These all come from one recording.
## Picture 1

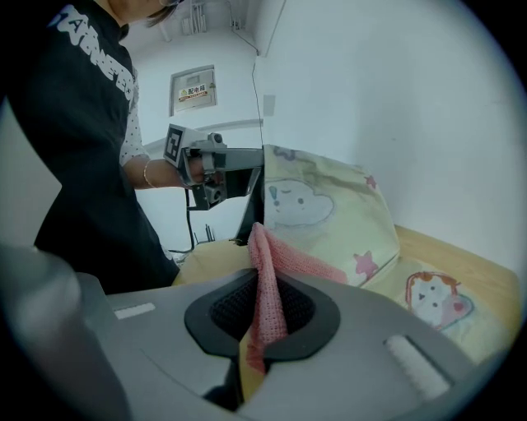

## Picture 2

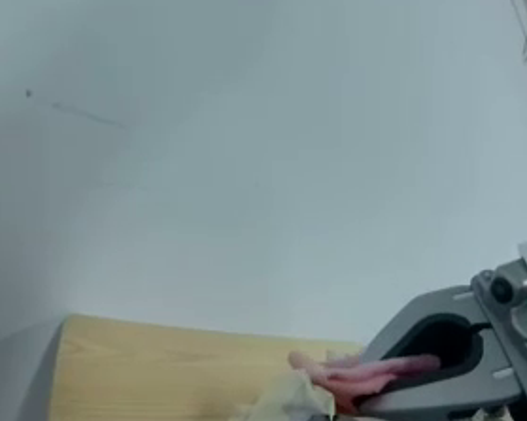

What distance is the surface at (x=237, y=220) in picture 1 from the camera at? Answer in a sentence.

The surface at (x=237, y=220) in picture 1 sits about 115.4 cm away.

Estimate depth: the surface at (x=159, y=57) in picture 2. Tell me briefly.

Looks like 36.5 cm.

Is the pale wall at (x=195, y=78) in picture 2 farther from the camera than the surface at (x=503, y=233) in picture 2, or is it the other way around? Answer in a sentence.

The surface at (x=503, y=233) in picture 2 is further.

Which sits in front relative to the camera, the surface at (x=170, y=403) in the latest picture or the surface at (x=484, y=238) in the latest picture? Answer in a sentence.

The closer one is the surface at (x=170, y=403) in the latest picture.

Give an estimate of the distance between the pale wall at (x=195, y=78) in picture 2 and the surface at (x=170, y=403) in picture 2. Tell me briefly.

About 39.7 cm, straight-line.

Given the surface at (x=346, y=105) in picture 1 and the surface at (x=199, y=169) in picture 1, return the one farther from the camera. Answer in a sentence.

The surface at (x=346, y=105) in picture 1 sits farther back.

